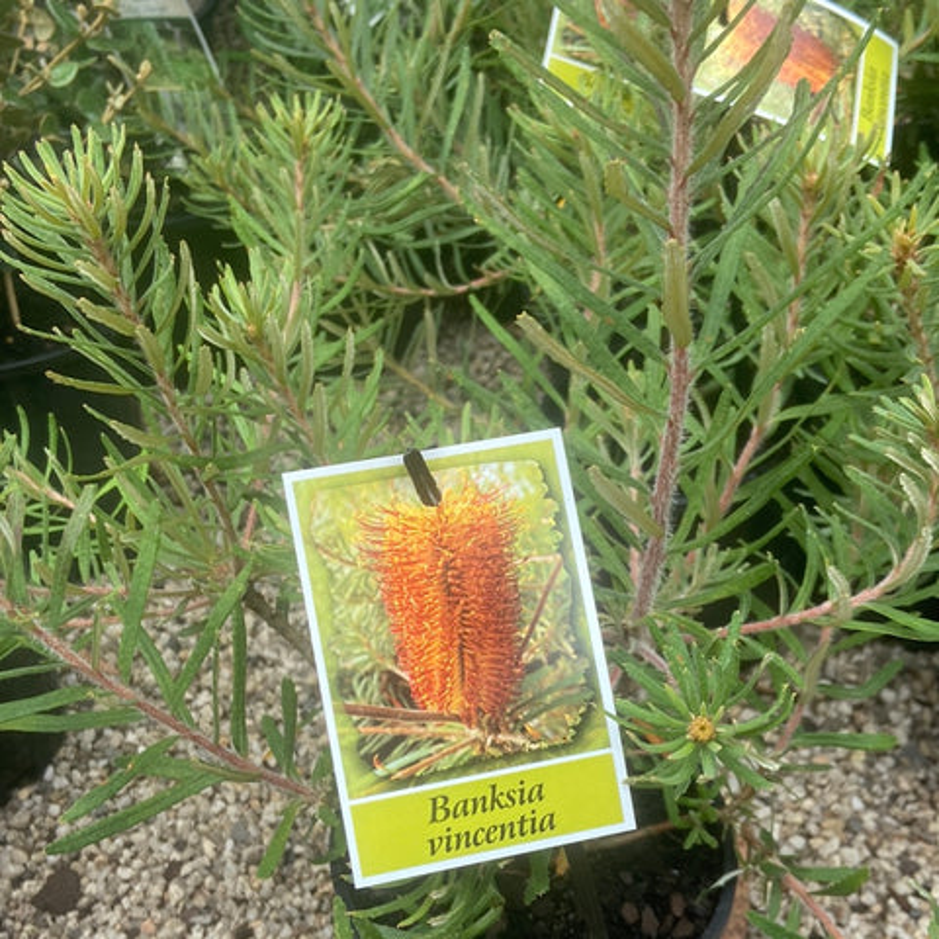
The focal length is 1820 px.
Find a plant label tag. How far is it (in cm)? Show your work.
Position in the image: (456, 654)
Opposite edges: (425, 450), (495, 857)
Size in the image = sqrt((495 - 425)^2 + (857 - 450)^2) = 413 px
True size: about 12.7 cm
Depth = focal length * true size / size in the image = 1820 * 12.7 / 413 = 56.0 cm
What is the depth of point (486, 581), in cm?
56.0
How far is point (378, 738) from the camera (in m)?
0.564
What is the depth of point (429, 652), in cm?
56.9
